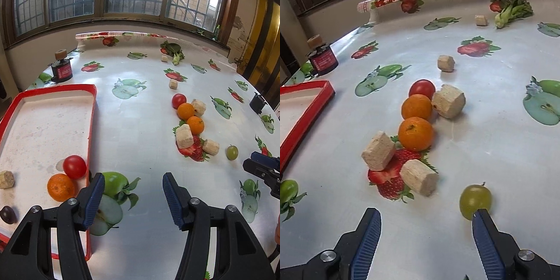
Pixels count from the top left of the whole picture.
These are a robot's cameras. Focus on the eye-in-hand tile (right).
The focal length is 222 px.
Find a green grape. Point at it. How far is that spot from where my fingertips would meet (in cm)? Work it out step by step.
Where the fingertips would meet: at (427, 217), depth ≈ 12.9 cm
Green grape: at (475, 201), depth ≈ 15.7 cm
Ahead = object depth - fingertip depth = 15.7 - 12.9 = 2.8 cm
Right of the fingertips ≈ 3.6 cm
Down from the fingertips ≈ -0.4 cm
Distance = √(ahead² + right² + down²) = √(2.8² + 3.6² + (-0.4)²) = 4.6 cm
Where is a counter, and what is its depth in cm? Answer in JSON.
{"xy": [545, 161], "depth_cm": 18.3}
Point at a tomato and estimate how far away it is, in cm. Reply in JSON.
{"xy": [422, 89], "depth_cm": 25.2}
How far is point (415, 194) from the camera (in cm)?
19.7
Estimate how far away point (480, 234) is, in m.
0.104
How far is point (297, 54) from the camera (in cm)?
161.0
